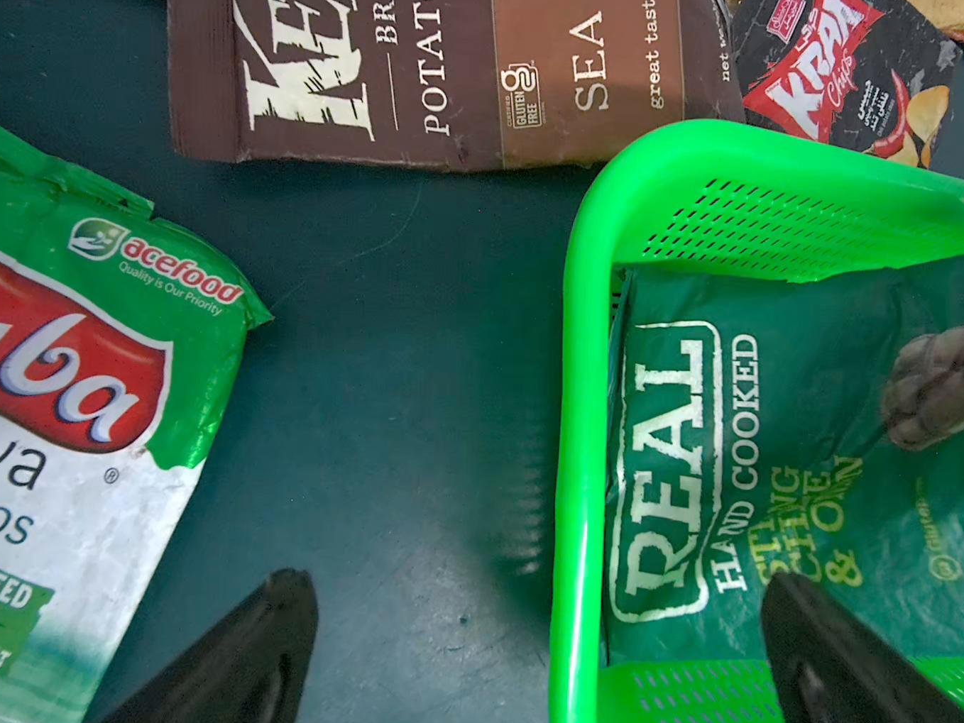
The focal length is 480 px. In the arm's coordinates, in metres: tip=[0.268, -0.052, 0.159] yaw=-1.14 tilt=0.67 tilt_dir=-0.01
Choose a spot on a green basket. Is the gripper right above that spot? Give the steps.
Green basket: at (720, 197)
Where the gripper would land: (443, 479)
Offset right in the picture ≈ 0.112 m
Offset up in the picture ≈ 0.121 m
Picture right, in the arm's axes = (cos(yaw), sin(yaw)) = (cos(-1.14), sin(-1.14)) = (0.418, -0.909)
Picture up, in the arm's axes = (-sin(yaw), cos(yaw)) = (0.909, 0.418)
Move = offset right × picture right + offset up × picture up = 0.112 × (0.418, -0.909) + 0.121 × (0.909, 0.418) = (0.157, -0.051) m
New position = tip + move = (0.268, -0.052) + (0.157, -0.051) = (0.425, -0.103) m
Length of the move = √(0.157² + (-0.051)²) = 0.165 m
Lined up (within 0.02 m)? 0.165 ≥ 0.02, so no
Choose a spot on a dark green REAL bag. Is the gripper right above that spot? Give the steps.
Dark green REAL bag: at (947, 437)
Where the gripper would land: (443, 479)
Offset right in the picture ≈ 0.195 m
Offset up in the picture ≈ 0.022 m
Picture right, in the arm's axes = (cos(yaw), sin(yaw)) = (cos(-1.14), sin(-1.14)) = (0.418, -0.909)
Picture up, in the arm's axes = (-sin(yaw), cos(yaw)) = (0.909, 0.418)
Move = offset right × picture right + offset up × picture up = 0.195 × (0.418, -0.909) + 0.022 × (0.909, 0.418) = (0.102, -0.168) m
New position = tip + move = (0.268, -0.052) + (0.102, -0.168) = (0.370, -0.220) m
Length of the move = √(0.102² + (-0.168)²) = 0.197 m
Lined up (within 0.02 m)? 0.197 ≥ 0.02, so no
